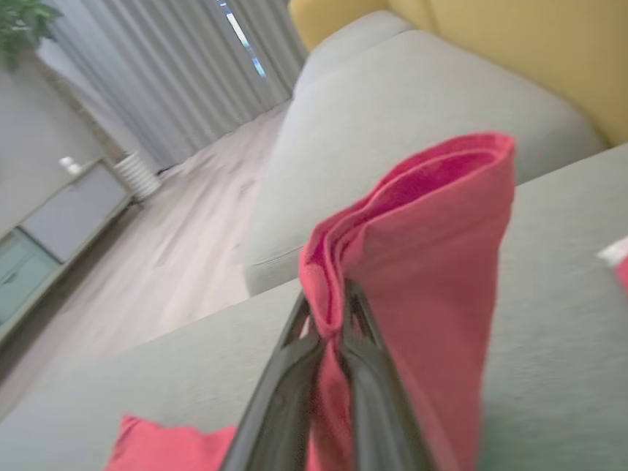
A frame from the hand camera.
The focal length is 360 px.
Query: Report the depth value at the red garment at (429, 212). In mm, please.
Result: 110 mm
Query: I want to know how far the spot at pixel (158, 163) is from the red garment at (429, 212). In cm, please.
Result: 425.2 cm
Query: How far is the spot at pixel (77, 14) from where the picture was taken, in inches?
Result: 127.2 in
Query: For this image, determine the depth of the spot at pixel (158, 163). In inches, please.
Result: 155.1 in
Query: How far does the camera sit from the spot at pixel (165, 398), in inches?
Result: 13.1 in
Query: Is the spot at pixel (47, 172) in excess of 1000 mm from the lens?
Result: Yes
